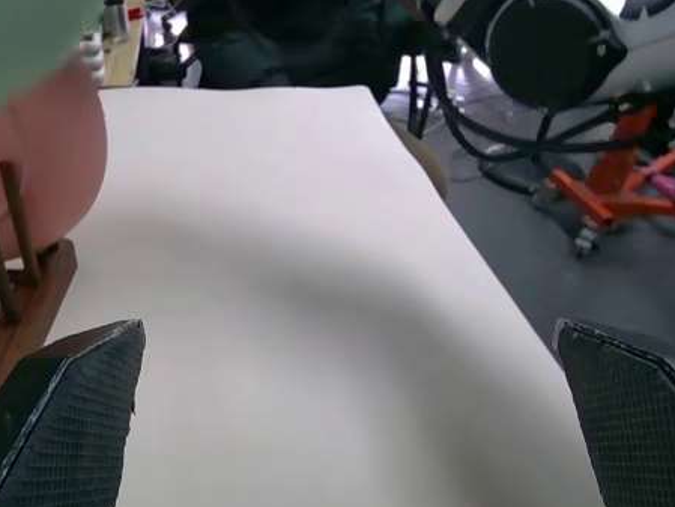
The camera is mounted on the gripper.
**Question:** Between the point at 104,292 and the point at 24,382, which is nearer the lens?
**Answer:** point at 24,382

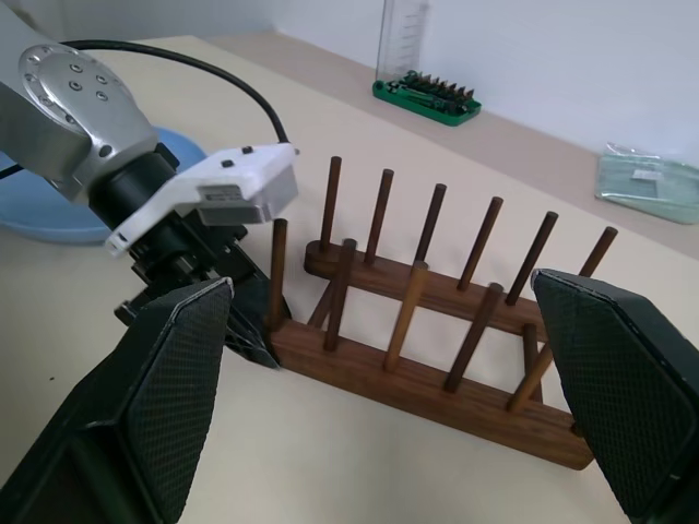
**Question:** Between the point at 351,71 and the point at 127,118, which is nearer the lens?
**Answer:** point at 127,118

